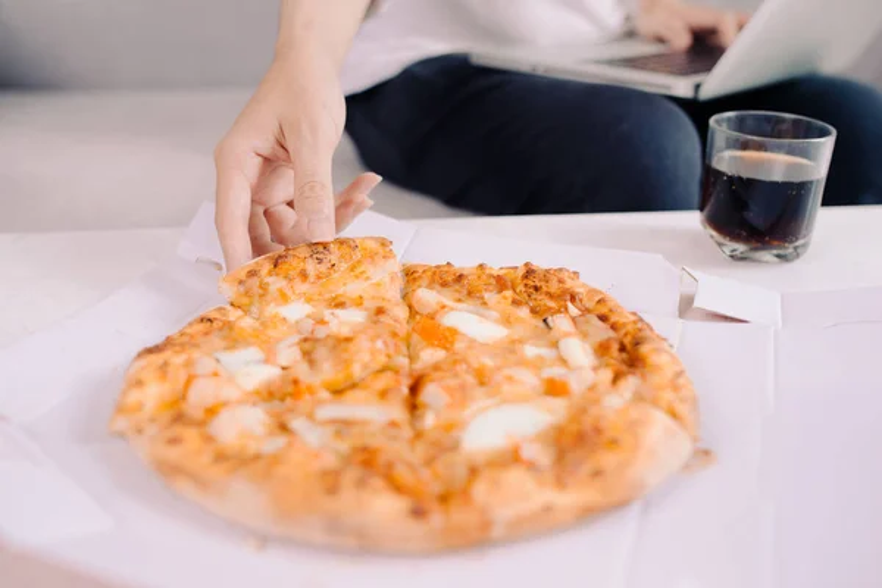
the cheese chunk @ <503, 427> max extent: 42 millimetres
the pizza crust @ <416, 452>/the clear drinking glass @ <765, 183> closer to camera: the pizza crust
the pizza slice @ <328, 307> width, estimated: 98 millimetres
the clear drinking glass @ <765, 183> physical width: 74 millimetres
